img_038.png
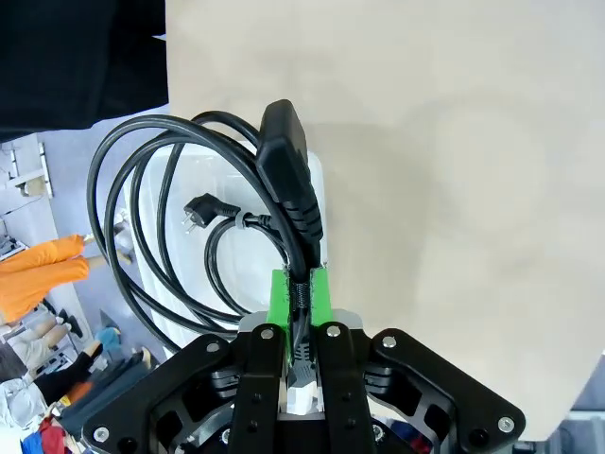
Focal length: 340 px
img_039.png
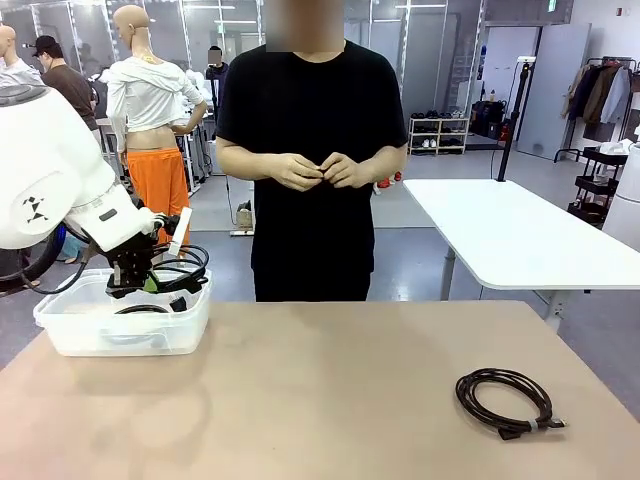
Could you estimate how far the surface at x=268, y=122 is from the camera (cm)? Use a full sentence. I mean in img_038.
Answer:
In camera coordinates, the surface at x=268, y=122 has a depth of 12.3 cm.
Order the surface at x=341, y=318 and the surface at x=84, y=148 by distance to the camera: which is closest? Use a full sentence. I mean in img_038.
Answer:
Between the surface at x=341, y=318 and the surface at x=84, y=148, the one more in the foreground is the surface at x=341, y=318.
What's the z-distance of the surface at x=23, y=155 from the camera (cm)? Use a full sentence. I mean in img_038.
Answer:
The surface at x=23, y=155 lies at roughly 255.7 cm from the camera.
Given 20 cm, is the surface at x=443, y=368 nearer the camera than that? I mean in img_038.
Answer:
yes
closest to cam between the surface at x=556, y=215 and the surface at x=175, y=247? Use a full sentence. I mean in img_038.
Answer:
Of the two, the surface at x=556, y=215 and the surface at x=175, y=247, the one nearest the camera is the surface at x=556, y=215.
